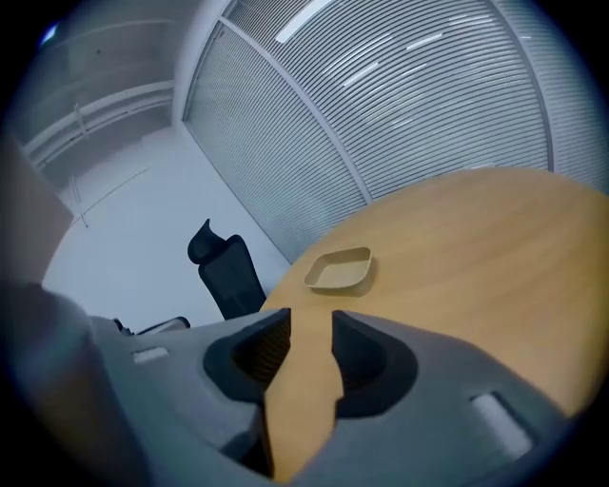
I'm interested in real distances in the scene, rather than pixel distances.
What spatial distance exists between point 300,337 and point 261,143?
117.9 centimetres

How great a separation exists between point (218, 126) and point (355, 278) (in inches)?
61.74

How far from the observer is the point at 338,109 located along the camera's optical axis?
0.588m

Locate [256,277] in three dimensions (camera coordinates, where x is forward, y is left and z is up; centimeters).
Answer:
(73.7, 26.4, -19.1)

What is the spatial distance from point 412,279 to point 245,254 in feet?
2.320

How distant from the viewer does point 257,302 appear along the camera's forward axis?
0.756 meters

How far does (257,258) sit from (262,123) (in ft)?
4.051

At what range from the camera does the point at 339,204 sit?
37.56 inches

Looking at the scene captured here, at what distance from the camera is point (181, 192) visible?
1080 millimetres

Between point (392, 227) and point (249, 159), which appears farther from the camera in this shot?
point (249, 159)

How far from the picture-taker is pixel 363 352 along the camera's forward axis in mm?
63

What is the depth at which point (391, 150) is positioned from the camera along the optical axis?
602 millimetres

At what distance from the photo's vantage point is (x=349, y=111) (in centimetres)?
57.2

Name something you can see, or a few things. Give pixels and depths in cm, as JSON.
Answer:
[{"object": "container", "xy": [339, 270], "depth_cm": 42.2}]

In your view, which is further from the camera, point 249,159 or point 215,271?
point 249,159

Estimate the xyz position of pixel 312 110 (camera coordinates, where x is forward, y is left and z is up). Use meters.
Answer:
(0.638, -0.039, 0.730)

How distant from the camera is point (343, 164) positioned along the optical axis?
0.770 meters

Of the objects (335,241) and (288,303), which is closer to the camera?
(288,303)
